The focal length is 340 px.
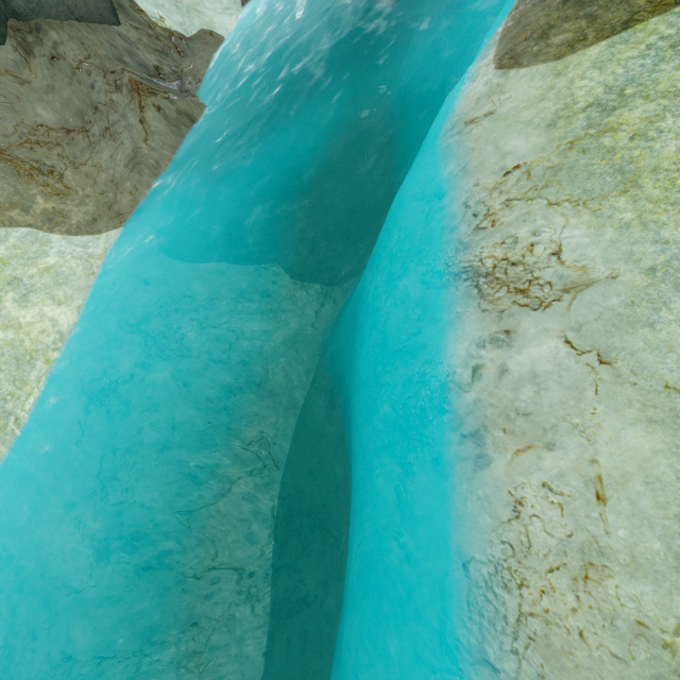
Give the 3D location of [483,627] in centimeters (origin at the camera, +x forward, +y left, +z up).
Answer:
(365, -155, -309)

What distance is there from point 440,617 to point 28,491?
12548mm

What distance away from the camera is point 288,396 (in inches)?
480

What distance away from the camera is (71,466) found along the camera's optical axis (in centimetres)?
1063

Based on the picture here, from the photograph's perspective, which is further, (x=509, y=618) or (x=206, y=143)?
(x=206, y=143)

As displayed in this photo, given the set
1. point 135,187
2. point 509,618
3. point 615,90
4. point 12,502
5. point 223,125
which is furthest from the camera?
point 223,125

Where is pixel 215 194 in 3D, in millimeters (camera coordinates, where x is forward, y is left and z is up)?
(14109, 5181, 6019)

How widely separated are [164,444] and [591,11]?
1425 centimetres

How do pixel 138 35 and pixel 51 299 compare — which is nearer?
pixel 51 299

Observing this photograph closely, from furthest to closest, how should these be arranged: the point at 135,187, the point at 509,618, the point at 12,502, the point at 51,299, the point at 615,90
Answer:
the point at 135,187 → the point at 51,299 → the point at 12,502 → the point at 615,90 → the point at 509,618

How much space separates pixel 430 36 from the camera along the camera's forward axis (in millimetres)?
12164

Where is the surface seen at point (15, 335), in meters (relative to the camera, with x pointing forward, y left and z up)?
(11.51, 10.99, 0.16)

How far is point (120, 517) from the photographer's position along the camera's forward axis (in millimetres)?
10258

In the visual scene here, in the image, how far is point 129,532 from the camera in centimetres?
1020

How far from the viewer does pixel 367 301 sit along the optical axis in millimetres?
7934

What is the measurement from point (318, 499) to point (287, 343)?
5.64m

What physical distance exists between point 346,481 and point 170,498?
5.68m

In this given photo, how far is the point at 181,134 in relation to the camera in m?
13.3

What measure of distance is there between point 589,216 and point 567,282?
3.18 feet

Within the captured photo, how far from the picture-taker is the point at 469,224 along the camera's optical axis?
5512 millimetres

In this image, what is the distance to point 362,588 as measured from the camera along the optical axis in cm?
551

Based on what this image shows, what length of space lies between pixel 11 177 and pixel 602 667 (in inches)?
787
